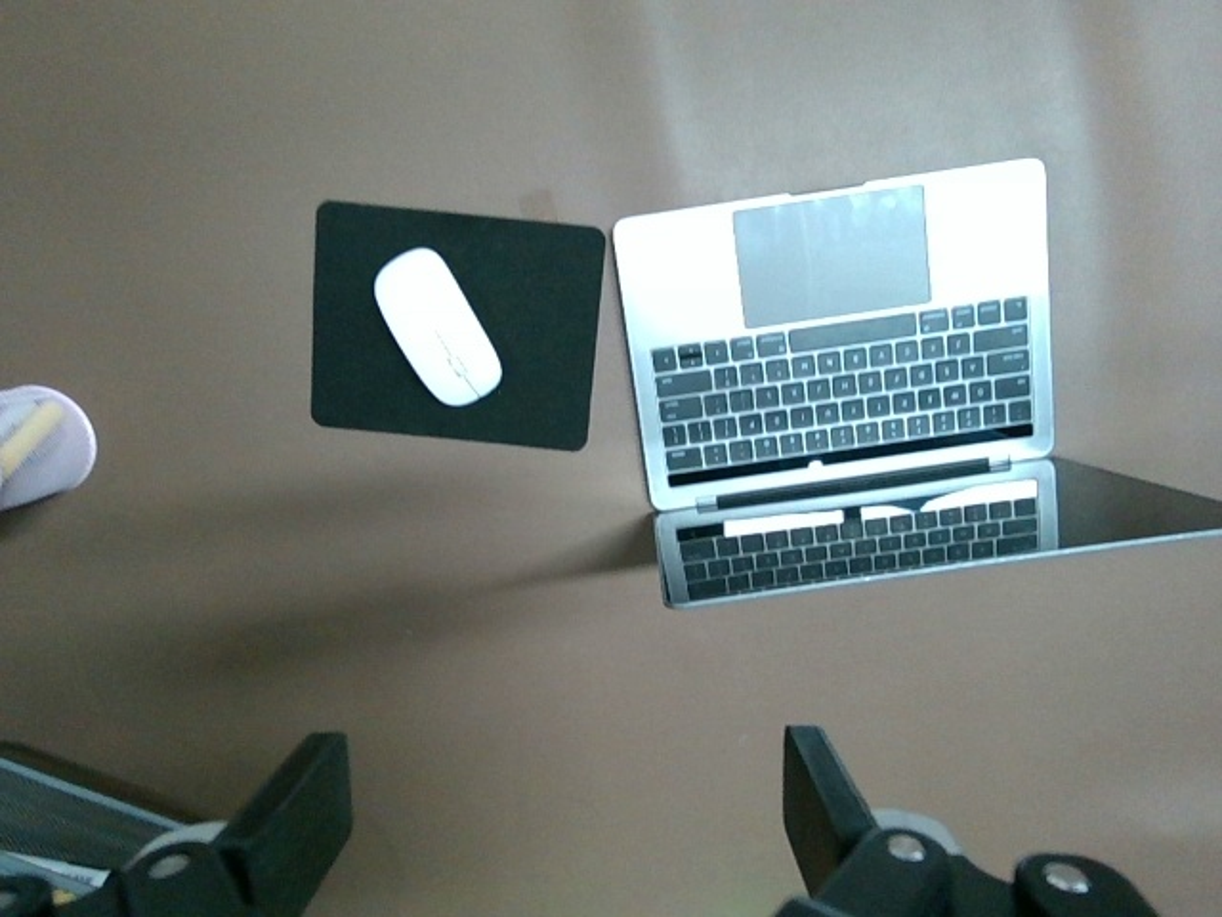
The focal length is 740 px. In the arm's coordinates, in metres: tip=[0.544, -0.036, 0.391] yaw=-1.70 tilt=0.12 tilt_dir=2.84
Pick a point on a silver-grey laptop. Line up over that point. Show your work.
Silver-grey laptop: at (842, 344)
Spot straight below the gripper: (613, 444)
Gap right in the picture ≈ 0.167 m
Gap up in the picture ≈ 0.069 m
Picture right, in the arm's axes = (cos(yaw), sin(yaw)) = (cos(-1.70), sin(-1.70)) = (-0.129, -0.992)
Picture up, in the arm's axes = (-sin(yaw), cos(yaw)) = (0.992, -0.129)
Move = gap right · picture right + gap up · picture up = 0.167 · (-0.129, -0.992) + 0.069 · (0.992, -0.129) = (0.047, -0.175) m
Goal = tip + move = (0.544, -0.036) + (0.047, -0.175) = (0.591, -0.211) m
Length of the move = √(0.047² + (-0.175)²) = 0.181 m
Lined up to begin with (within 0.02 m)? 0.181 ≥ 0.02, so no
